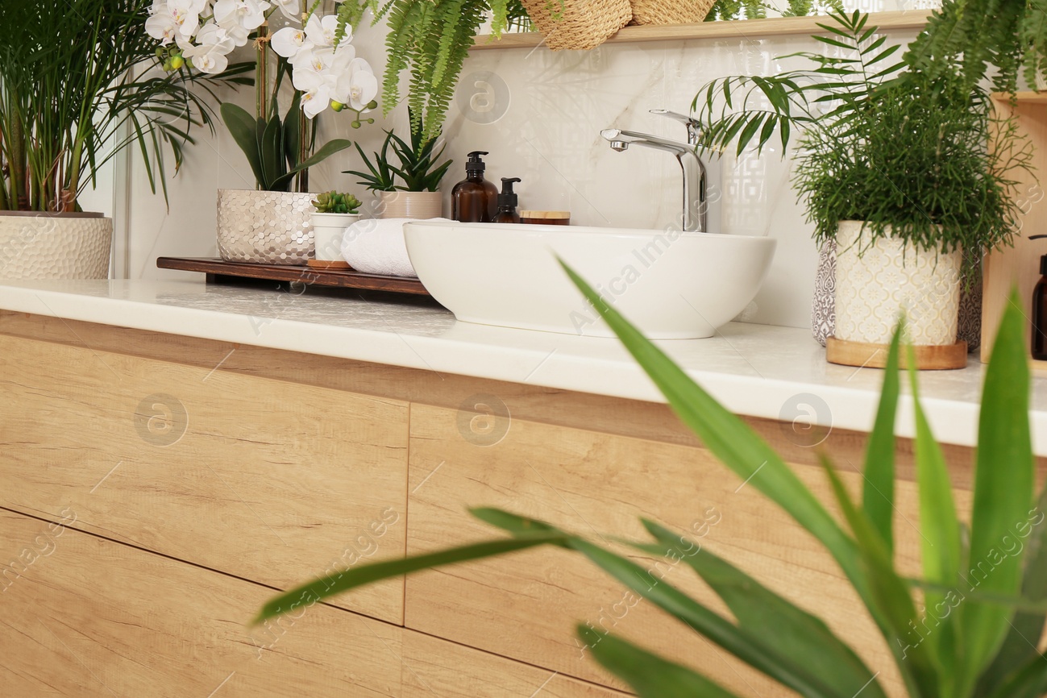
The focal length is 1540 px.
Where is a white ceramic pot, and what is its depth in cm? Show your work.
Location: (894, 291)
Endpoints: (837, 268), (957, 313)
Size in the image = sqrt((957 - 837)**2 + (313 - 268)**2) = 128 px
Physical size ~ 13.9 cm
Depth = focal length * physical size / size in the image = 1540 * 13.9 / 128 = 167.2 cm
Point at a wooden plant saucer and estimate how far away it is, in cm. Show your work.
Location: (882, 352)
Endpoints: (825, 352), (966, 358)
Size in the image = sqrt((966 - 825)**2 + (358 - 352)**2) = 141 px
Physical size ~ 15.3 cm
Depth = focal length * physical size / size in the image = 1540 * 15.3 / 141 = 167.1 cm
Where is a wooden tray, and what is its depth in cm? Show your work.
Location: (292, 276)
Endpoints: (158, 263), (423, 287)
Size in the image = sqrt((423 - 158)**2 + (287 - 263)**2) = 266 px
Physical size ~ 38.2 cm
Depth = focal length * physical size / size in the image = 1540 * 38.2 / 266 = 221.2 cm
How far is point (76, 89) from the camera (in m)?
2.443
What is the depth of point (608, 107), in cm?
223.2
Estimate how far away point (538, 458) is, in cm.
164.0
